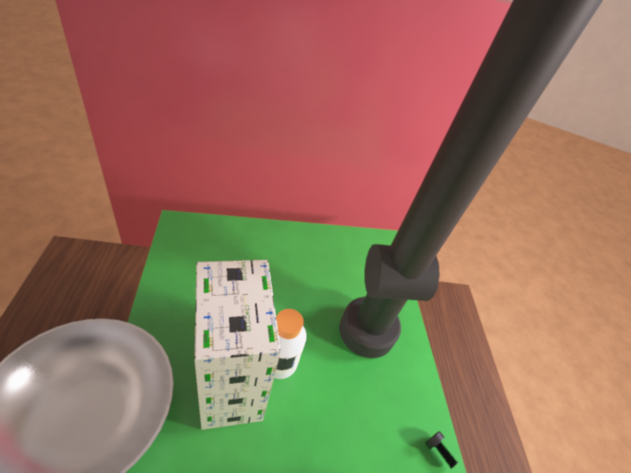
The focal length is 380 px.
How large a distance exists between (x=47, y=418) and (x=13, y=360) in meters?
0.069

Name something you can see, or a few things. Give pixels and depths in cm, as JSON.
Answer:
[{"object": "box", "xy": [234, 341], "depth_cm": 30.7}, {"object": "bowl", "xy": [83, 399], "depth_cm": 40.9}, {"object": "bolt", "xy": [441, 448], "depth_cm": 43.2}, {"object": "bottle", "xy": [289, 341], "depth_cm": 41.4}]

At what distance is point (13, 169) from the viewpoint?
1539 mm

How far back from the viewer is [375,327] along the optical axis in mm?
480

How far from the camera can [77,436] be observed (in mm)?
386

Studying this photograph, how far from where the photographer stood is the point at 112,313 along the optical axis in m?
0.485

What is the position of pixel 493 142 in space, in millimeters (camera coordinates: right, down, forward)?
(131, -69, 281)

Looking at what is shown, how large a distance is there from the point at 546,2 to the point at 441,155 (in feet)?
0.392

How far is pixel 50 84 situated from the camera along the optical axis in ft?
6.530

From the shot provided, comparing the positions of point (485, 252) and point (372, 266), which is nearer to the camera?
point (372, 266)

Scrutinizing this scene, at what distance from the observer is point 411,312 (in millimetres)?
572

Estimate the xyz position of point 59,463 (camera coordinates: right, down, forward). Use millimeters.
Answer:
(-247, 218, 367)

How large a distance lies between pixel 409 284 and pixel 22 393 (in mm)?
416

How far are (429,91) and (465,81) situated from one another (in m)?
0.054

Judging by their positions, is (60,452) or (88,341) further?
(88,341)

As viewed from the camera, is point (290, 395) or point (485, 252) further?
point (485, 252)

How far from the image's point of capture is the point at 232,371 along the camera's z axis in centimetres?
32.0

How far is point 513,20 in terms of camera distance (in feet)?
0.775
